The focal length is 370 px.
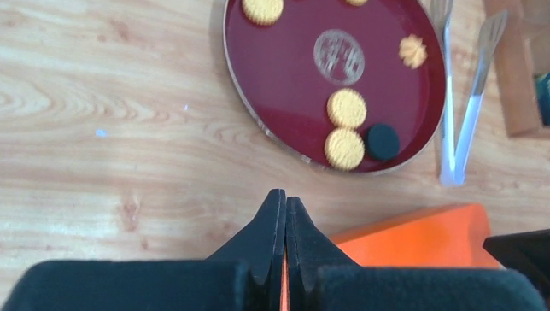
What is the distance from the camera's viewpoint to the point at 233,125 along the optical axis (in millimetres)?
392

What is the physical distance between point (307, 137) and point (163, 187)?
0.536 feet

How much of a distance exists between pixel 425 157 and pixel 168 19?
1.155ft

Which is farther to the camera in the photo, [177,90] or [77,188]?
[177,90]

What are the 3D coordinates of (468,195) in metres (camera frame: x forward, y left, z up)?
(0.488, -0.262, -0.054)

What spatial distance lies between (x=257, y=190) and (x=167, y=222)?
0.311 ft

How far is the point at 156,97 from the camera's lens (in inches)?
14.54

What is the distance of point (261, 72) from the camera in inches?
16.21

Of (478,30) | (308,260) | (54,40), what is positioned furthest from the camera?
(478,30)

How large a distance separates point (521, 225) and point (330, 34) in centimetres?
38.4

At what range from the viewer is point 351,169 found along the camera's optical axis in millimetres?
422

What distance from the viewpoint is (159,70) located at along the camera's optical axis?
0.38 metres

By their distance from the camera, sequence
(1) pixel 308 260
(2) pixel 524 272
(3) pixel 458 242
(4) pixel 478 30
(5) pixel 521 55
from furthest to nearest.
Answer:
(4) pixel 478 30 → (5) pixel 521 55 → (3) pixel 458 242 → (2) pixel 524 272 → (1) pixel 308 260

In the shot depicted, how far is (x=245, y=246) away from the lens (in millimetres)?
90

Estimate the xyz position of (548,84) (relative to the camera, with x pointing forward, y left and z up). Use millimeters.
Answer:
(500, -384, 100)

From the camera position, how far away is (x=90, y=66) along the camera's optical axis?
353mm

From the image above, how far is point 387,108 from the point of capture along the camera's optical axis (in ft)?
1.52

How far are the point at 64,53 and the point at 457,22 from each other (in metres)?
0.53

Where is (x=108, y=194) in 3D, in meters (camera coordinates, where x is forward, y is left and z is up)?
(0.337, 0.150, -0.035)

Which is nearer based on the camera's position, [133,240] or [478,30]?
[133,240]

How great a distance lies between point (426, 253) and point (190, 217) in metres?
0.23

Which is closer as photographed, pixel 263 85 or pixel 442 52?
pixel 263 85

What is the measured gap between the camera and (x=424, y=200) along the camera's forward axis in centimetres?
46.1
